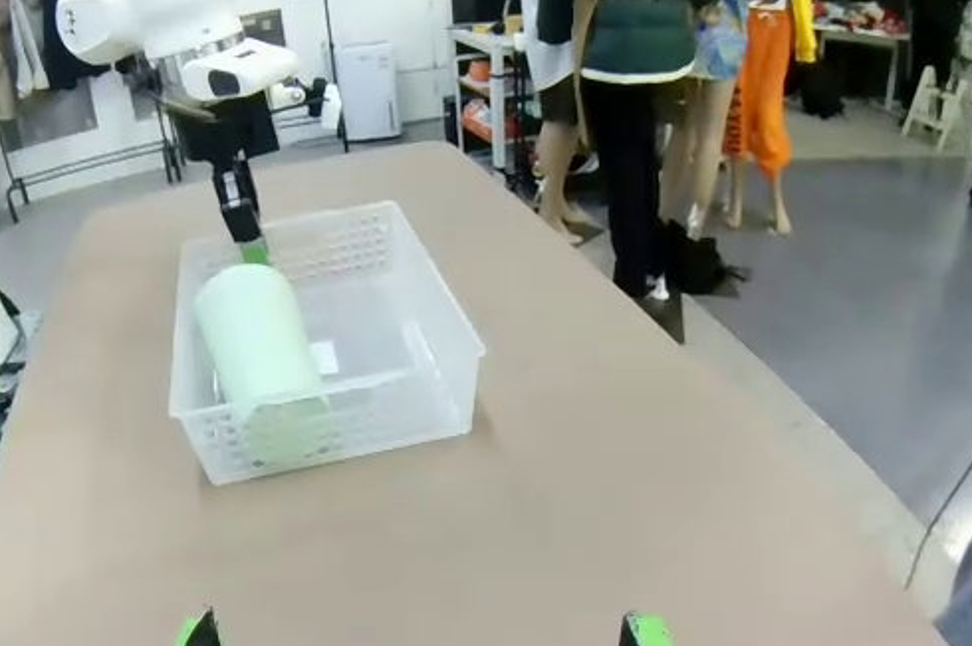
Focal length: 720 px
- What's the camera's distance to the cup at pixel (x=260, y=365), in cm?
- ~49.6 centimeters.
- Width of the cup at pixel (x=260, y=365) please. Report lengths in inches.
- ~2.8 inches.
